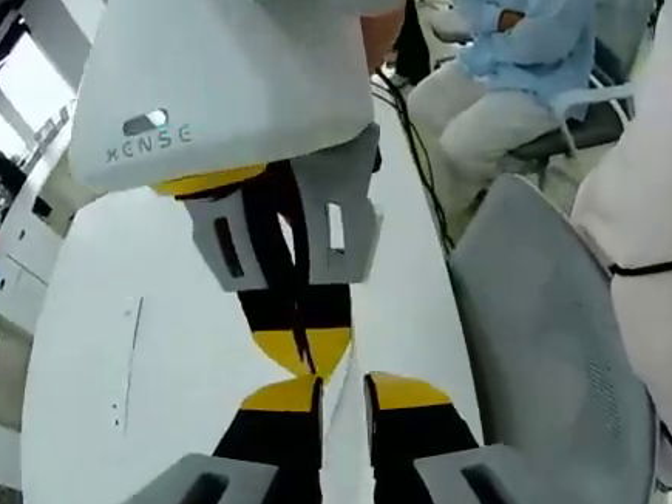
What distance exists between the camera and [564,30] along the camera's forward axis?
492mm

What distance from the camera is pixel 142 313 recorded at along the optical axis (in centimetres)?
56.3

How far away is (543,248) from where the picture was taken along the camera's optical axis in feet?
0.850

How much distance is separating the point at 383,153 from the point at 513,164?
1.615 ft

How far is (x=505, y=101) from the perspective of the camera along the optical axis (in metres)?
0.712

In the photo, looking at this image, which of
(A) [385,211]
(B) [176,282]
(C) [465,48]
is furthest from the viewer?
(C) [465,48]

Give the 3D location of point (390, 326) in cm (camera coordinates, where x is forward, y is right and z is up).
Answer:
(40.3, 6.8, -9.5)

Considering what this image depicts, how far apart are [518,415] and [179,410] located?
1.529 feet

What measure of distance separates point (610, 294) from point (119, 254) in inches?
36.04

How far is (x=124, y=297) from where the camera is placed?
60.7 centimetres

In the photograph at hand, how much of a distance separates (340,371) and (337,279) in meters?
0.299

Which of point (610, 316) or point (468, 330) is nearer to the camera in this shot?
point (610, 316)

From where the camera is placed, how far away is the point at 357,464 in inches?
12.79

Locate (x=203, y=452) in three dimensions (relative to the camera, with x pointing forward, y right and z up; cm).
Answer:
(38.2, -19.0, -29.4)

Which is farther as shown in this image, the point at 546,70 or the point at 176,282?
the point at 546,70

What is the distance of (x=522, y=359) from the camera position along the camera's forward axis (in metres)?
0.286

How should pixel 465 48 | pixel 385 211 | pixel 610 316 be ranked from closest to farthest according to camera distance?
1. pixel 610 316
2. pixel 385 211
3. pixel 465 48

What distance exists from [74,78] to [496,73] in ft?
14.854

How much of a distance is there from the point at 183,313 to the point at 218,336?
0.335 ft

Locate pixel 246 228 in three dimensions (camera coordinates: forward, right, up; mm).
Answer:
(122, -34, 9)

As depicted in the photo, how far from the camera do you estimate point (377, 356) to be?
389mm

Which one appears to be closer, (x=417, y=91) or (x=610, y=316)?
(x=610, y=316)

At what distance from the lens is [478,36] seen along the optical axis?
737mm
